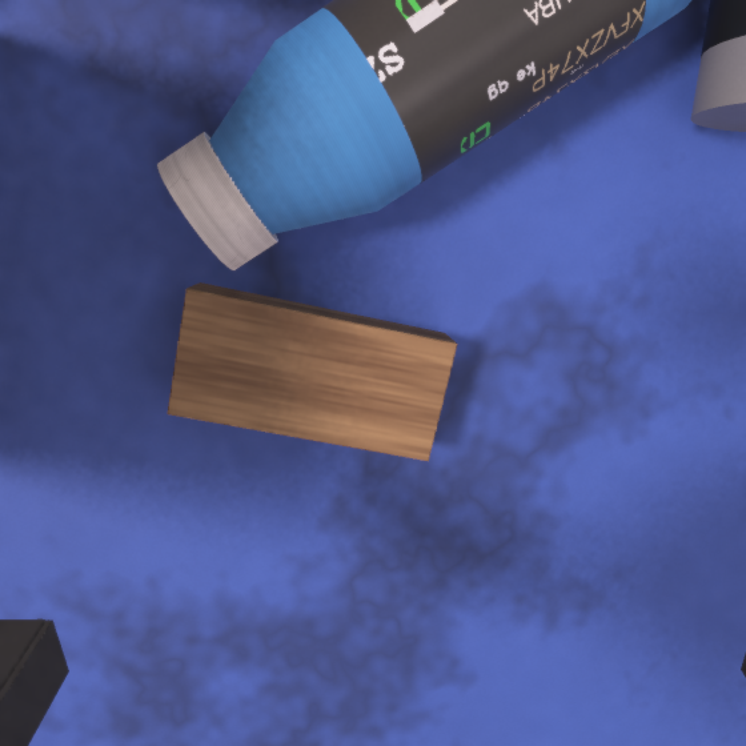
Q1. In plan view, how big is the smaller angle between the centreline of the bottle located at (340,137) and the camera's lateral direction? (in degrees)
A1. approx. 33 degrees

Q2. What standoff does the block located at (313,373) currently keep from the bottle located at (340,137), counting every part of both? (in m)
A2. approx. 0.008m

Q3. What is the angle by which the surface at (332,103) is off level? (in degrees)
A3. approx. 3 degrees

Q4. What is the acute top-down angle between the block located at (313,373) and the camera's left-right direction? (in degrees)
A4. approx. 12 degrees

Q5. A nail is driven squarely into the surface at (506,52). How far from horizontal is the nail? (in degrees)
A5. approx. 64 degrees

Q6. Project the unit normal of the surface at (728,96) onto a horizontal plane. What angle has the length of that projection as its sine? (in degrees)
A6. approx. 71 degrees

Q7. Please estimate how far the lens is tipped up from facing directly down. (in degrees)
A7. approx. 14 degrees

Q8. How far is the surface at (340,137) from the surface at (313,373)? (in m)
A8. approx. 0.062m

